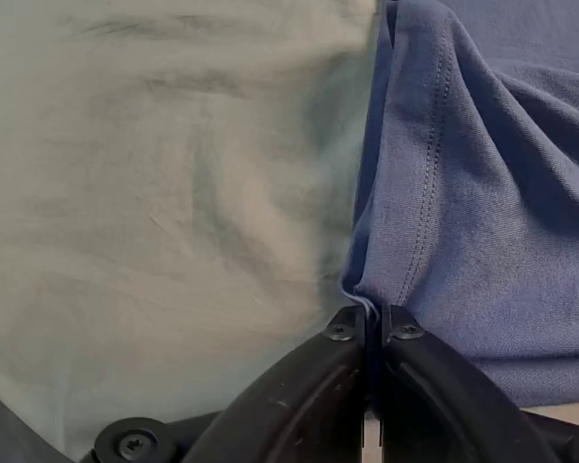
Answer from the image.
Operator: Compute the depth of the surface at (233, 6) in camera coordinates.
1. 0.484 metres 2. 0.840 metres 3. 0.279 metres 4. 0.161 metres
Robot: 4
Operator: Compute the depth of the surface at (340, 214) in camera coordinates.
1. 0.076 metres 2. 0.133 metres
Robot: 2
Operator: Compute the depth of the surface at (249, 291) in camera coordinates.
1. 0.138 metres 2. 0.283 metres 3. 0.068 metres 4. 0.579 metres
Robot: 1
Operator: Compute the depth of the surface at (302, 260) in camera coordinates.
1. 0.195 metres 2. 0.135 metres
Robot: 2
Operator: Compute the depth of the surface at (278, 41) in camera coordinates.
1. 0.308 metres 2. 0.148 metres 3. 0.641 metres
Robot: 2
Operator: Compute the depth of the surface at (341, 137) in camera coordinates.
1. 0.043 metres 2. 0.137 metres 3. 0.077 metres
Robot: 2
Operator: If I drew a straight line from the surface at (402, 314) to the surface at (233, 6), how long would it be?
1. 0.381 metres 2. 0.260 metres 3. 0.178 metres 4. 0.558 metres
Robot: 3
